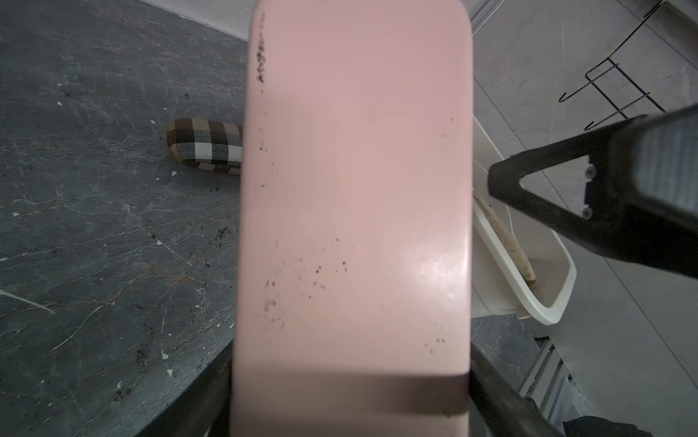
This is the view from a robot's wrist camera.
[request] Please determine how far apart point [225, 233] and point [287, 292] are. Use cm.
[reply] 24cm
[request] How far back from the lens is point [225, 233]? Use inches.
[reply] 11in
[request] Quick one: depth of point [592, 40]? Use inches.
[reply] 19in
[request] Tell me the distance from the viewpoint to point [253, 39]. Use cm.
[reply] 7cm
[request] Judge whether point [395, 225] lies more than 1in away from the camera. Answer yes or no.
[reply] yes
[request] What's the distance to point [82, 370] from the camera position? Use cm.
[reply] 17cm
